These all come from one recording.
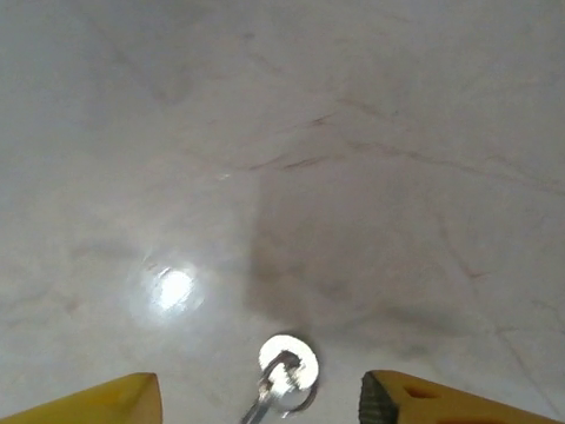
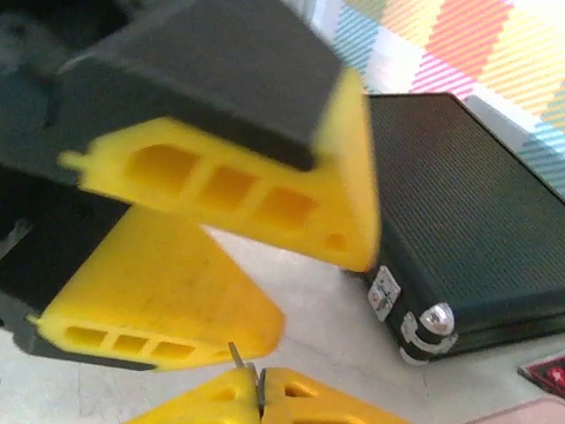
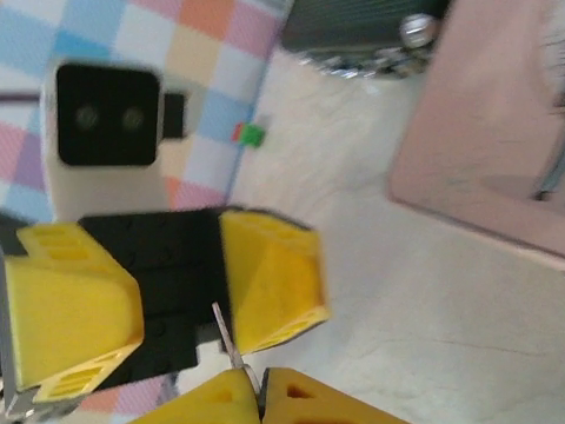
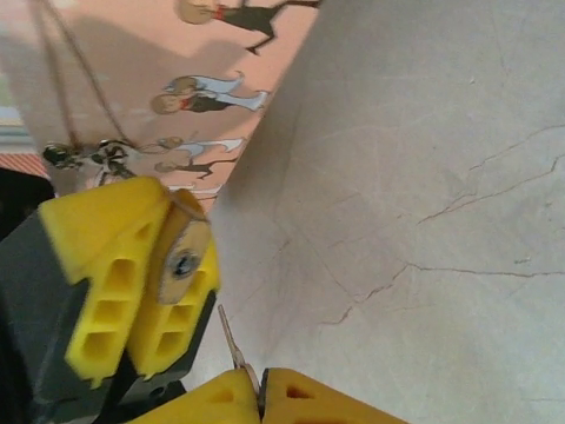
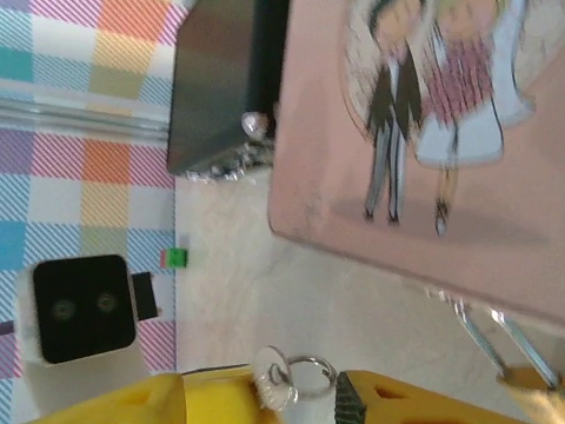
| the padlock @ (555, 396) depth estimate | 180 millimetres. |
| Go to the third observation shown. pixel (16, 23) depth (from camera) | 703 millimetres. |
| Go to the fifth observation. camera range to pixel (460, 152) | 148 millimetres. |
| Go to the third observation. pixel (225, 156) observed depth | 855 millimetres. |
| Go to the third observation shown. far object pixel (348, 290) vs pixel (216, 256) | Pixel (348, 290). |
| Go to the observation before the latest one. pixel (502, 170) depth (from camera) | 136 millimetres. |
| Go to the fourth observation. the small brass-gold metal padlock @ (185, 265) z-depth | 141 millimetres. |
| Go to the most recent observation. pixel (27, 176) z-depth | 806 millimetres. |
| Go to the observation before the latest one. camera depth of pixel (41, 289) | 132 millimetres. |
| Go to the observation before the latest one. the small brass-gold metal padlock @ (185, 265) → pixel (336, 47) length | 116 millimetres. |
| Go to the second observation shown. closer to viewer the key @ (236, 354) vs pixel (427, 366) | The key @ (236, 354). |
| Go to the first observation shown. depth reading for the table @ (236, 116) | 111 millimetres. |
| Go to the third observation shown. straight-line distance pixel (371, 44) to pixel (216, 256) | 244 millimetres. |
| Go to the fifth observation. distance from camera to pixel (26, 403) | 702 millimetres. |
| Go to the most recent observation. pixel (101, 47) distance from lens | 700 millimetres. |
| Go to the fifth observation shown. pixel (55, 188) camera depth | 822 millimetres. |
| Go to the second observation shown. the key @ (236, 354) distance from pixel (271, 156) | 69 millimetres. |
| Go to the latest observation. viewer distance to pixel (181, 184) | 799 millimetres. |
